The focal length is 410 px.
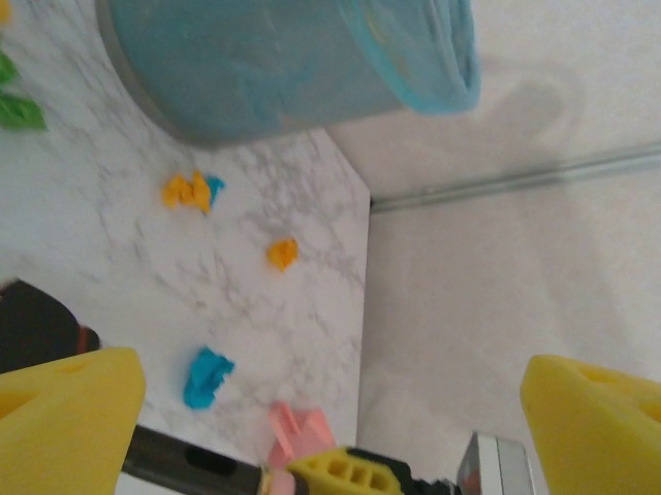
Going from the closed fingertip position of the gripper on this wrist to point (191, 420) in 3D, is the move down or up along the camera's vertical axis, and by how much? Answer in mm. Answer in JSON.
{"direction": "down", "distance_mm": 140}

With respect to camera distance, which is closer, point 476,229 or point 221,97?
point 221,97

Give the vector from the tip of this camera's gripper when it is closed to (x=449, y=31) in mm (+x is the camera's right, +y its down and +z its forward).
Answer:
(78, -170, 167)

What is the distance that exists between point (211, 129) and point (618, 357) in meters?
0.68

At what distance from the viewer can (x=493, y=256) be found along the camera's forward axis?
2.594 feet

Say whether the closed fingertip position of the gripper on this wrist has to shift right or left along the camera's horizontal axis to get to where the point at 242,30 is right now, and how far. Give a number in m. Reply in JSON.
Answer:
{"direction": "left", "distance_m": 0.065}

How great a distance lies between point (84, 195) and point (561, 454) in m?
0.35

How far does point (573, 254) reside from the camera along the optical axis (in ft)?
2.37

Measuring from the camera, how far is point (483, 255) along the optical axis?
0.80 meters

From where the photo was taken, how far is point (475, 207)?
0.85m

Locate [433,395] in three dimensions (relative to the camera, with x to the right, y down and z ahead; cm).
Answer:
(18.9, 27.3, 73.2)

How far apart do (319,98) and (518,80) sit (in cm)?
42.6

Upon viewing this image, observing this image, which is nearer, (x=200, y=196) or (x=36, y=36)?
(x=36, y=36)

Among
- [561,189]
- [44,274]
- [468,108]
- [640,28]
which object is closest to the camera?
[44,274]

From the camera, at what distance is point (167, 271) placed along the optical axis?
387mm

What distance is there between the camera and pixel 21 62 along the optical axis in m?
0.29

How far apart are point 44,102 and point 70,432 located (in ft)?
1.05

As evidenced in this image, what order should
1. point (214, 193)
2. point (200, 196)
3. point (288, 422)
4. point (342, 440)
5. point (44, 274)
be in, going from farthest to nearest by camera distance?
1. point (342, 440)
2. point (288, 422)
3. point (214, 193)
4. point (200, 196)
5. point (44, 274)

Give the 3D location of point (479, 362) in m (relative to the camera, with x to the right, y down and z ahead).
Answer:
(0.269, 0.209, 0.719)

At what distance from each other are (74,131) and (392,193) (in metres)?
0.70

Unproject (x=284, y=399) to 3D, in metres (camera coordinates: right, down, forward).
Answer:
(-0.059, 0.202, 0.529)

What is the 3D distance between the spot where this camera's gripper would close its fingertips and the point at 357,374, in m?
0.68

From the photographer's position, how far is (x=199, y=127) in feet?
1.31

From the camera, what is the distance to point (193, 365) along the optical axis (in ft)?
1.25

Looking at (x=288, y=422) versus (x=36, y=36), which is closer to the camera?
(x=36, y=36)

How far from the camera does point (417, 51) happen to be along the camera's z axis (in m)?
0.27

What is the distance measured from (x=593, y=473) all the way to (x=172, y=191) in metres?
0.38
